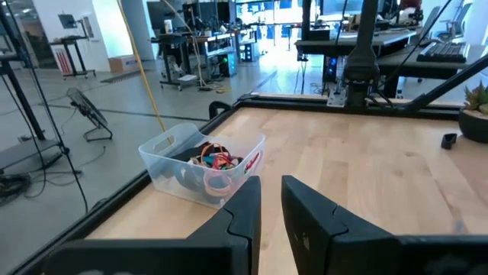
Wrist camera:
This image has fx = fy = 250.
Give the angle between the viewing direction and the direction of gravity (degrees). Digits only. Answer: 64
